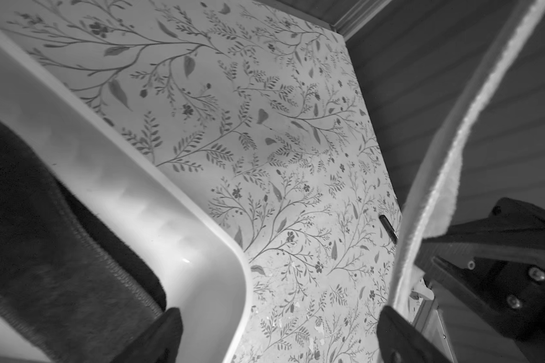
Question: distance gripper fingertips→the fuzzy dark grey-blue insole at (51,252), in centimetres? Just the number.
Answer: 16.7

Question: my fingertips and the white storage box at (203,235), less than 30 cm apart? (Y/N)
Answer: Y

